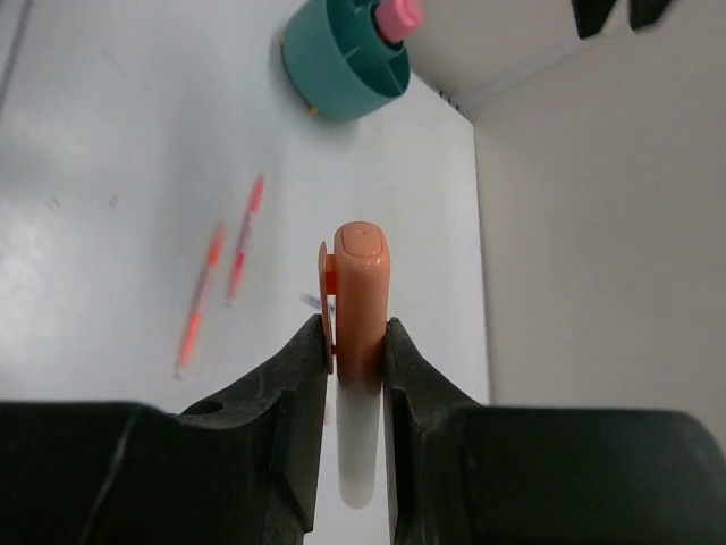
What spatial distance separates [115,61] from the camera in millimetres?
385

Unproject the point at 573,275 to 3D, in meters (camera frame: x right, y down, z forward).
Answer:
(0.318, 0.010, 0.704)

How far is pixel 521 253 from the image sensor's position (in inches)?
30.54

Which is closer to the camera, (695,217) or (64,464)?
(64,464)

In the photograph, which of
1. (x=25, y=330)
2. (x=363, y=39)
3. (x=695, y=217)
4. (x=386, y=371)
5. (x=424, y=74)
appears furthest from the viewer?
(x=424, y=74)

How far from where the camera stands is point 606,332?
652 millimetres

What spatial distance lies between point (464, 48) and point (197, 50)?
1.661ft

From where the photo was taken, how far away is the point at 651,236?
2.087ft

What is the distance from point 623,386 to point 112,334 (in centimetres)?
63.1

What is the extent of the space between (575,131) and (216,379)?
0.69 meters

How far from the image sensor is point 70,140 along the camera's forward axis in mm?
348

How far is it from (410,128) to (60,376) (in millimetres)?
580

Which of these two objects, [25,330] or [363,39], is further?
[363,39]

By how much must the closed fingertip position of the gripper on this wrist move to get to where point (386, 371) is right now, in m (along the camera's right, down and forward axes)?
(0.009, 0.003, -0.053)

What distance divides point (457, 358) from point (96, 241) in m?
0.52

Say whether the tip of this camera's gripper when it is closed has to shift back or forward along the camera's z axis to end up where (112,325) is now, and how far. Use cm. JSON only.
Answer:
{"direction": "forward", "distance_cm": 19.7}

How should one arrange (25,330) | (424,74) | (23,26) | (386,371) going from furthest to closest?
1. (424,74)
2. (23,26)
3. (25,330)
4. (386,371)

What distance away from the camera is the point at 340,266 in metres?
0.11

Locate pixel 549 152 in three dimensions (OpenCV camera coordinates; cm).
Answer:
(31.0, -20.4, 77.8)

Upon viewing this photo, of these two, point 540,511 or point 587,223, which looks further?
point 587,223

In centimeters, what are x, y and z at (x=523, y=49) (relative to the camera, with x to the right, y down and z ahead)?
(26.9, -39.2, 78.8)

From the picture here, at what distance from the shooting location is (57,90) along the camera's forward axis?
34.7cm

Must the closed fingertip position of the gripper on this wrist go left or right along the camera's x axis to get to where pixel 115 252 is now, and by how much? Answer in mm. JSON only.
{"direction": "left", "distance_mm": 203}

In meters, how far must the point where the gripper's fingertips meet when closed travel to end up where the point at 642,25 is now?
0.21

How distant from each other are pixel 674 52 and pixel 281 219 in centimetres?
64.4

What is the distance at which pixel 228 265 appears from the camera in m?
0.43

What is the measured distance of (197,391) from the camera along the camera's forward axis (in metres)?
0.39
